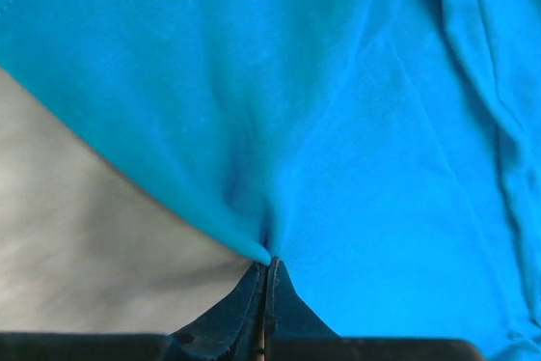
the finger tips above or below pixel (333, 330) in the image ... Above.
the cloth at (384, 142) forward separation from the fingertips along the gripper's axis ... 1.6 inches.
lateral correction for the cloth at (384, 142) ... Right.
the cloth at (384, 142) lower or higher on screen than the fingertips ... Higher.
